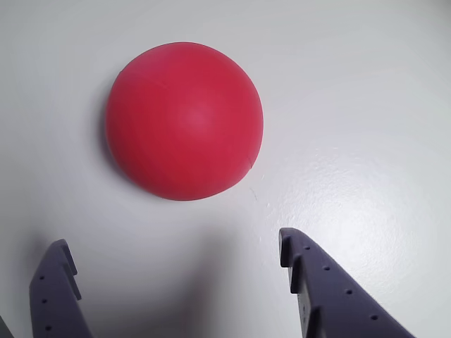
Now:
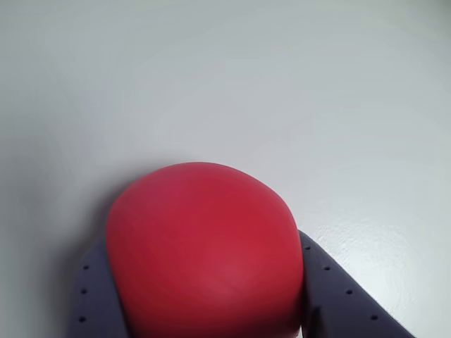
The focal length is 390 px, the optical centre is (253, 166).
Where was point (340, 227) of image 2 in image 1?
[313, 131]
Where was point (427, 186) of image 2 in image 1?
[387, 104]
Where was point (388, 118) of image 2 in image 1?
[353, 51]
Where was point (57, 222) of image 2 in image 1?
[82, 136]
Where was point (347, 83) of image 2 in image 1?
[320, 24]
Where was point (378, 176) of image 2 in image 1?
[344, 94]
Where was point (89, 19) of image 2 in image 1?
out of view
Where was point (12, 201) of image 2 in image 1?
[42, 124]
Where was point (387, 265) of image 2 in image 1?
[354, 165]
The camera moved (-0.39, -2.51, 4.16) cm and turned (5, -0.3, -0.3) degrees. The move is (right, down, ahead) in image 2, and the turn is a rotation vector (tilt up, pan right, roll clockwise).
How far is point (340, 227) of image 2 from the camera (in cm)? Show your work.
In image 1: (313, 131)
Lens distortion: small
With the camera's turn undone = (313, 131) rotated by (-5, 0.3, 0.3) degrees = (315, 165)
Shift in y = 165 - 227 = -62 px
Pixels from centre = 165 - 166 = -1 px
Depth = (focal length · move down - pixels from centre · move ahead) / shift = (390 · (-2.51) - (-1) · 4.16) / (-62) = (-978.9 - (-4.16)) / (-62) = -974.74 / (-62) = 15.7 cm
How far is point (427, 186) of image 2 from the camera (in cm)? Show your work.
In image 1: (387, 104)
Lens distortion: too large to triangulate
Depth ≈ 15.7 cm
